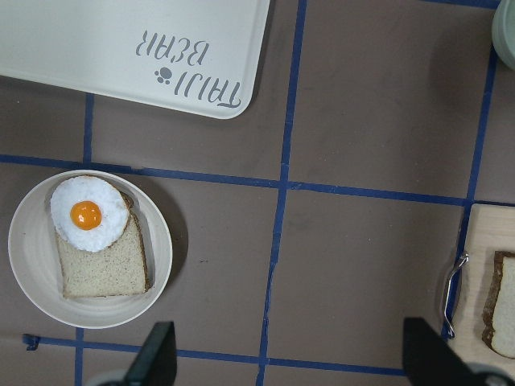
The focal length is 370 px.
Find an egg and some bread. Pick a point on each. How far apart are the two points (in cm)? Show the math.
Egg: at (88, 208), depth ≈ 44.4 cm
Bread: at (500, 305), depth ≈ 46.2 cm
Difference across the image ≈ 51.6 cm
Depth difference = 46.2 − 44.4 = 1.8 cm
Total distance = √(difference across the image² + depth difference²) = √(51.6² + 1.8²) = 51.6 cm
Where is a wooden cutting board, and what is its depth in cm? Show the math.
Position in the image: (491, 233)
Edge pixels: (482, 204), (482, 363)
Apparent span = 363 − 204 = 159 px
True span ≈ 21.2 cm
Distance from the camera = focal length × true span / apparent span = 370 × 21.2 / 159 = 49.3 cm
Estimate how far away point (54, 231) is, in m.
0.477
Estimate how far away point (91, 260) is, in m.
0.470
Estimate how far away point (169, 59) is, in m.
0.447
